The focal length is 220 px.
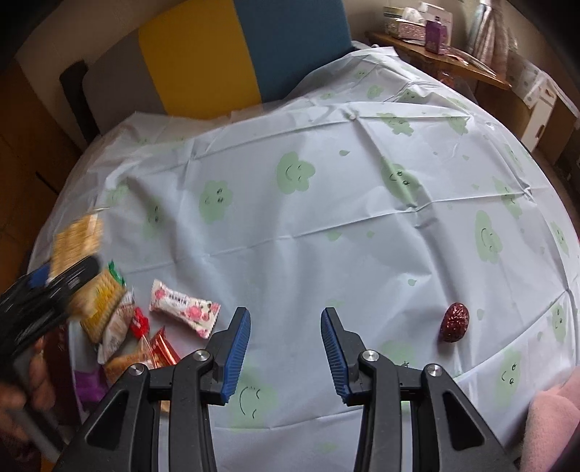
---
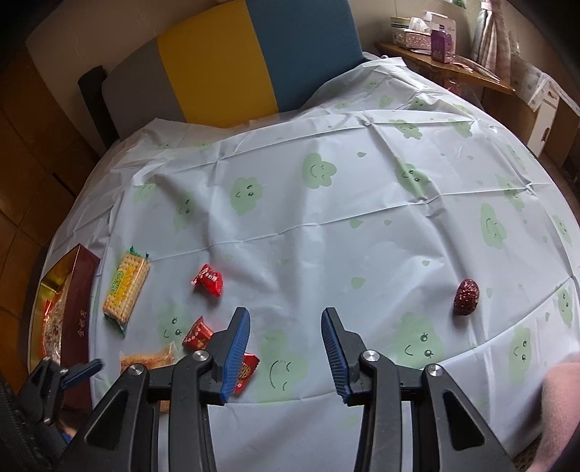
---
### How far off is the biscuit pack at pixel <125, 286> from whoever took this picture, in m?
about 0.223 meters

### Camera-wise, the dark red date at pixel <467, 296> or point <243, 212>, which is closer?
the dark red date at pixel <467, 296>

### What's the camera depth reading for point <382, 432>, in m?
about 0.040 meters

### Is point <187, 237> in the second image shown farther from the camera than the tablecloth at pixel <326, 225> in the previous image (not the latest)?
yes

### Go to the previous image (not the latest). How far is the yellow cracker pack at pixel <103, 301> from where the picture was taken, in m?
about 0.192 meters

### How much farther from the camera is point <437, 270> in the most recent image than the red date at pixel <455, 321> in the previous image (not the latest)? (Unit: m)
0.046 meters

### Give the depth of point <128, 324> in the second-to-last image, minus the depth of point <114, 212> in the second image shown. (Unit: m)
-0.144 meters

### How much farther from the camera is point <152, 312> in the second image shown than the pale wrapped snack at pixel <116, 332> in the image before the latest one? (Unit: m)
0.049 meters

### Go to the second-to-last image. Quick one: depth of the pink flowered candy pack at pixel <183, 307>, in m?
about 0.183 meters

